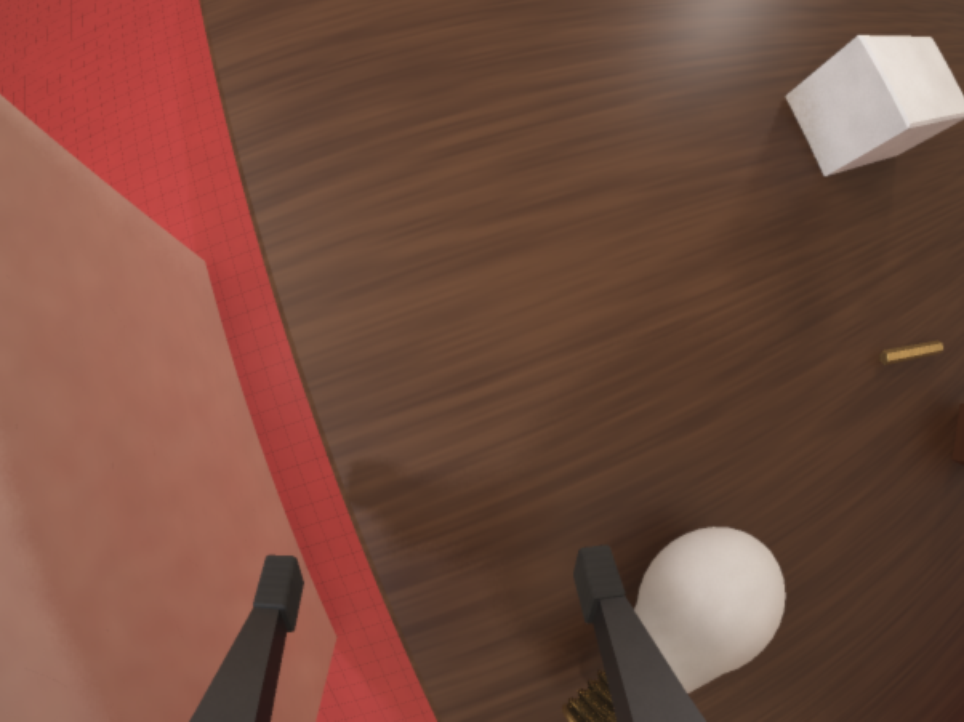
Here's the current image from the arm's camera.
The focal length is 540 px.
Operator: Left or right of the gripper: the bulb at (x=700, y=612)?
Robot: right
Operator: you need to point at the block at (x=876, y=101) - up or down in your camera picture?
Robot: up
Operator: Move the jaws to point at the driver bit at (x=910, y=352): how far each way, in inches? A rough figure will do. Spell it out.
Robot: right: eight inches, up: one inch
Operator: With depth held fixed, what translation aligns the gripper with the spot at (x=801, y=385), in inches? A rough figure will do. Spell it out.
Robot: right: six inches, up: zero inches
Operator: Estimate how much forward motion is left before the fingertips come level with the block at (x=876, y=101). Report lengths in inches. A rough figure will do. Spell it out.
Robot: three inches
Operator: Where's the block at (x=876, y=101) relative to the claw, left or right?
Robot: right
